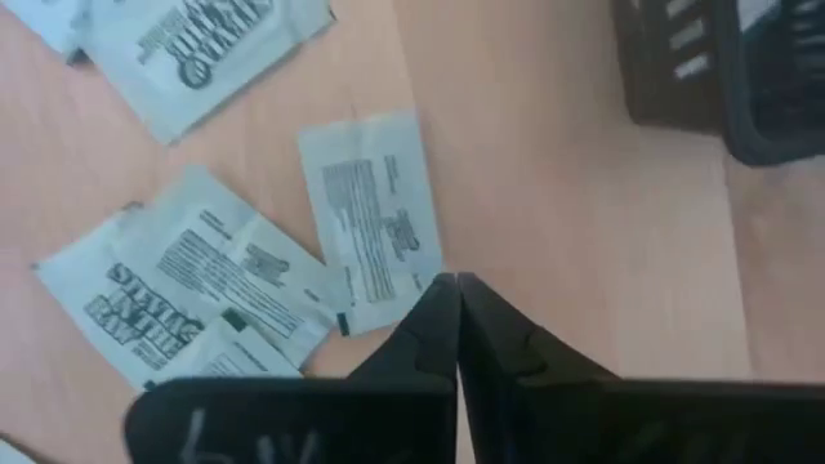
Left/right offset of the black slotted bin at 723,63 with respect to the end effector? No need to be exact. 5 centimeters to the right.
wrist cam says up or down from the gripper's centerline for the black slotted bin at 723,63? Up.
